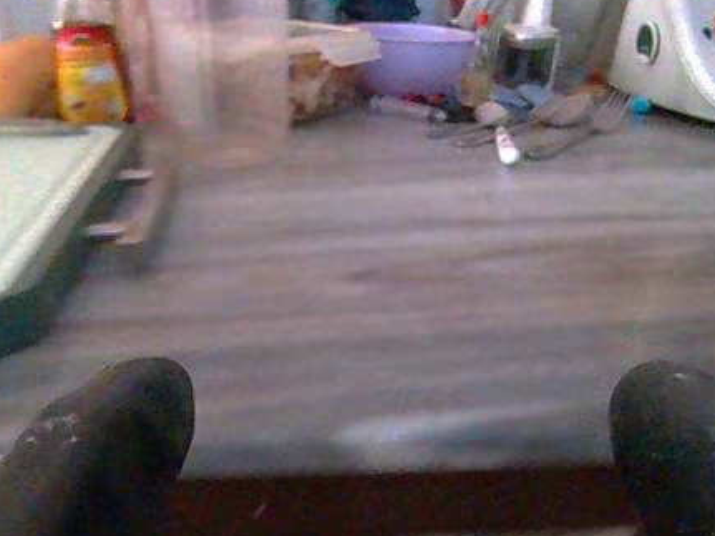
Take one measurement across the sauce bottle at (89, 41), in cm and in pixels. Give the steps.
Physical size ≈ 4.1 cm
Edges: (55, 44), (117, 39)
Apparent size = √((117 - 55)² + (44 - 39)²) = 62 px
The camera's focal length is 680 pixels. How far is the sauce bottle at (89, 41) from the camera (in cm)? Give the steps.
Depth = focal length × physical size / apparent size = 680 × 4.1 / 62 = 45.0 cm
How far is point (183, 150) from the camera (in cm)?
46.0
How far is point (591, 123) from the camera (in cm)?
61.6
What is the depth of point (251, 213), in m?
0.380
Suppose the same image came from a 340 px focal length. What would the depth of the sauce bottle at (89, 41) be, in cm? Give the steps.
Depth = focal length × physical size / apparent size = 340 × 4.1 / 62 = 22.5 cm
